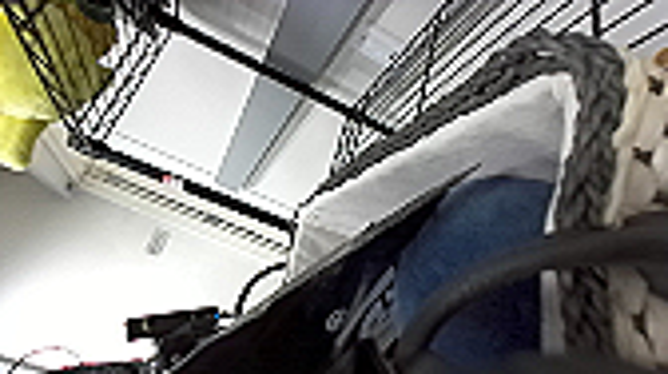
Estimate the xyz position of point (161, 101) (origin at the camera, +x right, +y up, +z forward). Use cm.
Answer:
(-52.2, 28.3, 110.6)

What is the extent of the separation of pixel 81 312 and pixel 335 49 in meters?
2.692

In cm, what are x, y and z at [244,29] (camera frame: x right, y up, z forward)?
(-17.6, 35.3, 76.3)

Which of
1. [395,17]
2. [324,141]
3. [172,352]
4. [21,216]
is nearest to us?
[172,352]

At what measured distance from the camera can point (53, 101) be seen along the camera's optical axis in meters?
0.455

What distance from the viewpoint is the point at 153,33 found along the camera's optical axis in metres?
0.692

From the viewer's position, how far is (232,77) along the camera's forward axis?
0.896 meters

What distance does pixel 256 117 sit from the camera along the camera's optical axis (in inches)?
39.93

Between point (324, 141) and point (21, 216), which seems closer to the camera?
point (324, 141)

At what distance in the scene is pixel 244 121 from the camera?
1.049m

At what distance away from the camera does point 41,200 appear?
2507mm

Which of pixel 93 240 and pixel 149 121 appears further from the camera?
pixel 93 240

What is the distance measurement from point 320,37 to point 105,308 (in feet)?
8.615

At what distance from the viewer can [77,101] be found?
499 millimetres

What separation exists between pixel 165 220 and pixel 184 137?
5.438 ft

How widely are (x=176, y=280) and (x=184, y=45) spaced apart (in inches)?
86.36

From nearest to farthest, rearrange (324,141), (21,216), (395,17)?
(395,17)
(324,141)
(21,216)

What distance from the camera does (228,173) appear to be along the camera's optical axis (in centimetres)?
143.6

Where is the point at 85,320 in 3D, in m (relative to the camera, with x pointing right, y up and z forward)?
(-1.673, -0.911, 2.415)

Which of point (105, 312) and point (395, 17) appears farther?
point (105, 312)

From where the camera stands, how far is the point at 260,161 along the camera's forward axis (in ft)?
4.287

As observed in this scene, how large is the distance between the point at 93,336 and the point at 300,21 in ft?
8.843

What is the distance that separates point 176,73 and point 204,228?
1.970 meters
